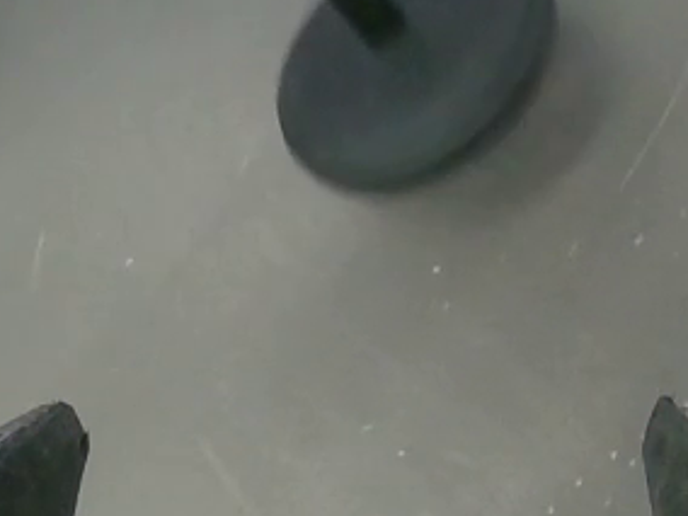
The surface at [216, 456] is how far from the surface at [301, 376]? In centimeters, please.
4.8 centimeters.
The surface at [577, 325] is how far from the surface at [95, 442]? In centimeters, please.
21.1 centimeters.
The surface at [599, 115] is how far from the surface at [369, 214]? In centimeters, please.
10.0 centimeters.
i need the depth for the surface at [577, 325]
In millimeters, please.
350 millimeters.
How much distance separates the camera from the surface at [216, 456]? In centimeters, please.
38.9 centimeters.
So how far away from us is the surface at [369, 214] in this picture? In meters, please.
0.393 meters.
